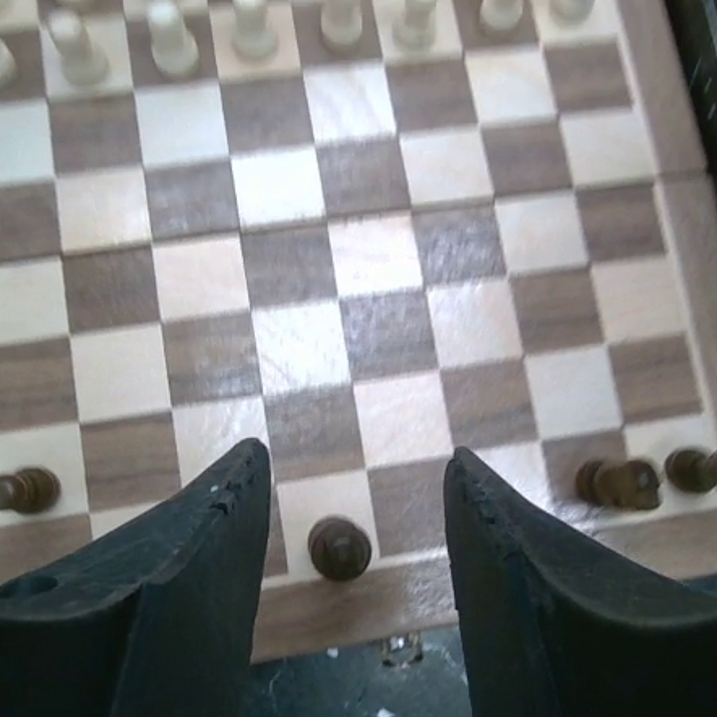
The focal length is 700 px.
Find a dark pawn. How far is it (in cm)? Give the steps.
Position in the image: (336, 540)
Edge pixels: (309, 549), (370, 549)
Size in pixels = 370 - 309 = 61 px
True size ≈ 2.0 cm
Depth = focal length · true size / size in pixels = 700 · 2.0 / 61 = 23.0 cm
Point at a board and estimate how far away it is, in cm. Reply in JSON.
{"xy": [360, 257], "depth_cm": 24.7}
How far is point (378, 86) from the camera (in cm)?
25.8
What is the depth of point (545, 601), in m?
0.070
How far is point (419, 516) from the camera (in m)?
0.236
